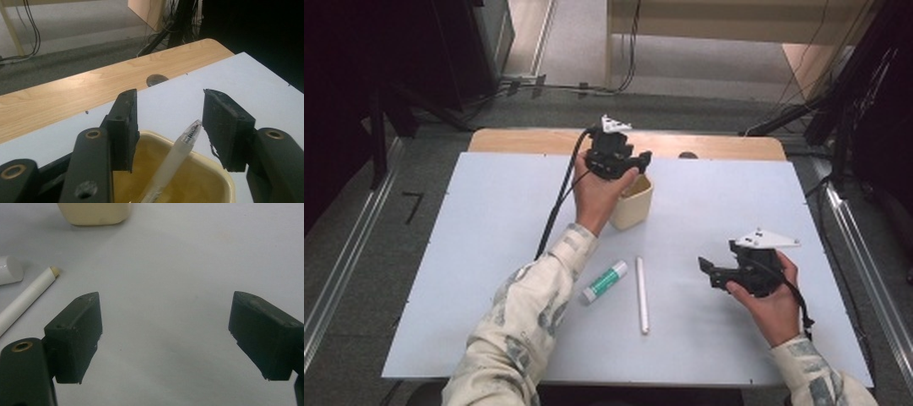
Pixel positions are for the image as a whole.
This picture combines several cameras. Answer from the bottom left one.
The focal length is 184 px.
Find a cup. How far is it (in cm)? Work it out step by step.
Pixel: (93, 213)
Edges: (62, 214), (129, 214)
Apparent size = 129 − 62 = 67 px
Physical size ≈ 7.8 cm
Distance = focal length × physical size ÷ apparent size = 184 × 7.8 ÷ 67 = 21.4 cm
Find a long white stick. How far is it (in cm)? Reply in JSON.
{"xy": [16, 308], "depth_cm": 16.0}
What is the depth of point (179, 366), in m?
0.140
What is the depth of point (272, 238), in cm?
21.0
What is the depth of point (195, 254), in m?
0.201
